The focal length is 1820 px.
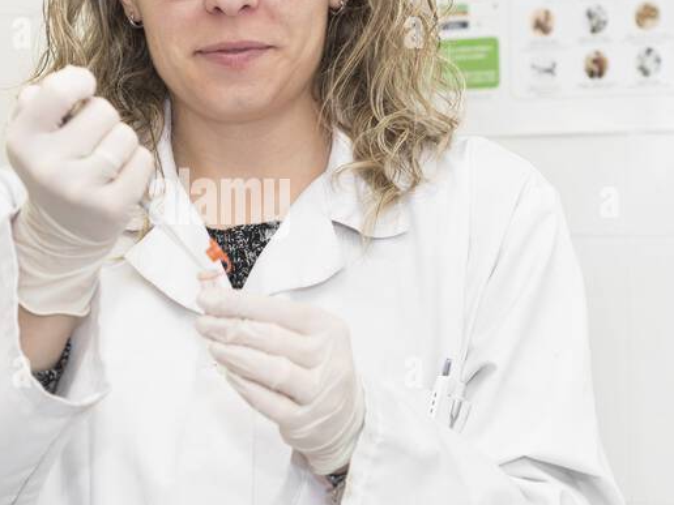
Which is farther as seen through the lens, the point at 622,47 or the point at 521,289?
the point at 622,47

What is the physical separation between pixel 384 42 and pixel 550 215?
21 cm

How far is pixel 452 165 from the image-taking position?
5.02 feet

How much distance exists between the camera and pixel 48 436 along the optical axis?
1334mm

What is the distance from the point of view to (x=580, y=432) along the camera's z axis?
1.40m

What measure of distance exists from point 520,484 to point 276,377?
0.73 feet

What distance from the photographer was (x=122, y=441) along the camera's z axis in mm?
1432

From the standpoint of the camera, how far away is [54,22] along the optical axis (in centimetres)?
155

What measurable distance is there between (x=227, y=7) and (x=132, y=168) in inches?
7.8

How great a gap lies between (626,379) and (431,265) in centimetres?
58

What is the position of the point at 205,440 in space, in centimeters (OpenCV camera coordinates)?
(-10, 15, 142)

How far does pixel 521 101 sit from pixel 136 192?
892 millimetres

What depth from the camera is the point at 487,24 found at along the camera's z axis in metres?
2.09

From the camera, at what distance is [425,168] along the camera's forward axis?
59.9 inches

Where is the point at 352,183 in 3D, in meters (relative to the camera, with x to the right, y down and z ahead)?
(0.01, -0.06, 1.50)

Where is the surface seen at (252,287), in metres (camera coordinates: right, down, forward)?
(-0.07, 0.03, 1.45)

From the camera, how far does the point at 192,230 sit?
1469 millimetres

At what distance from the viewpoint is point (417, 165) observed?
1503 millimetres

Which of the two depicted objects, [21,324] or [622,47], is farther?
[622,47]

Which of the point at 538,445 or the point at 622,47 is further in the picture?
the point at 622,47
